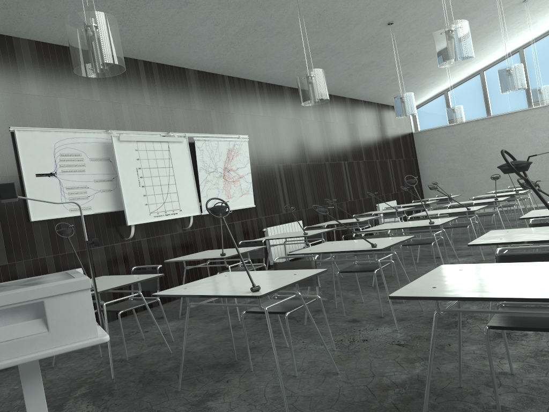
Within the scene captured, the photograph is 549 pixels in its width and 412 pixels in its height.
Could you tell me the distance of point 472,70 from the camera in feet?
41.8

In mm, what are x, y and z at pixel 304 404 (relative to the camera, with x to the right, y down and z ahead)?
(168, 1101, 2635)

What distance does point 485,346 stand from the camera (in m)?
3.09

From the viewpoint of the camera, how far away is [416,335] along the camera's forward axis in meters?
3.50

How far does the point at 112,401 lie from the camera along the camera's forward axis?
3.10m

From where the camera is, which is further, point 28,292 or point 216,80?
point 216,80

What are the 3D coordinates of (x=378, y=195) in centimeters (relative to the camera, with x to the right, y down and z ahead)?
(253, -27, 1161)

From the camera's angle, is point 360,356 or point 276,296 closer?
point 360,356

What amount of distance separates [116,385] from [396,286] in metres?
3.13

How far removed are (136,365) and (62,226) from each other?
2.16 metres

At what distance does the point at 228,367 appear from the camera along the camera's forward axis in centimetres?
341

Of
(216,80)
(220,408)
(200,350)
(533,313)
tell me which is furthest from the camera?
(216,80)

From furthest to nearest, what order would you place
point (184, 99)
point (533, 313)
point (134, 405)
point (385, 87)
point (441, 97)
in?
point (441, 97) → point (385, 87) → point (184, 99) → point (134, 405) → point (533, 313)

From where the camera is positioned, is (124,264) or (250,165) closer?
(124,264)

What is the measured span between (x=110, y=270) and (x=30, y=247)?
976mm

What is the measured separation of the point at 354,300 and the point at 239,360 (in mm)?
1723

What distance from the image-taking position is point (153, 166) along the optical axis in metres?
6.02

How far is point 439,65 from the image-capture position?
491 cm

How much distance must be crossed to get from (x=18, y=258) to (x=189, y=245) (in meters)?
2.29

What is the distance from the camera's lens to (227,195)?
723cm

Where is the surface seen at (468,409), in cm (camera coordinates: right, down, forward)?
(94, 99, 232)

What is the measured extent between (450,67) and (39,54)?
976 centimetres

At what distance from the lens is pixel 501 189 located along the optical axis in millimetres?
12773
